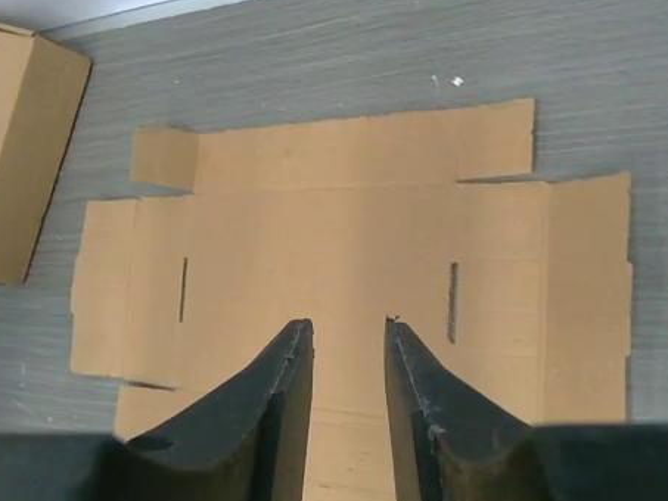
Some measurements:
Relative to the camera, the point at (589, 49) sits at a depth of 41.0 centimetres.
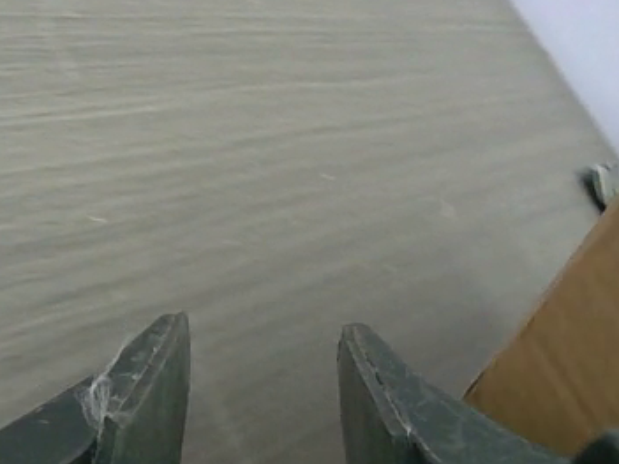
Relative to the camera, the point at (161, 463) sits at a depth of 10.8 centimetres.
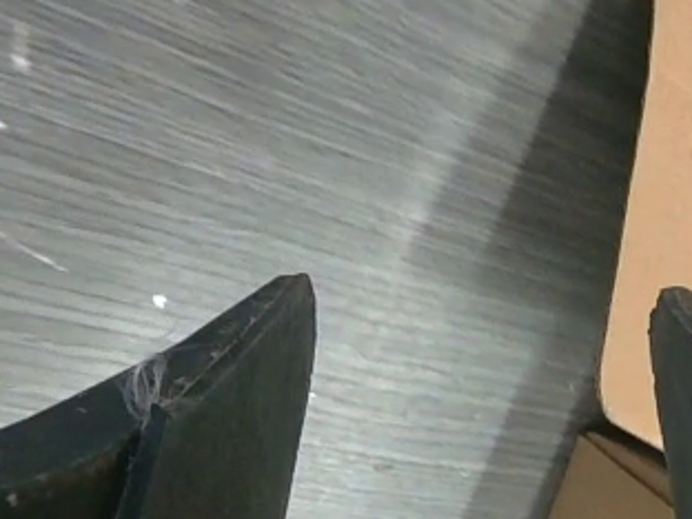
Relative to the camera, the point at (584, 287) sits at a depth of 26.4 centimetres.
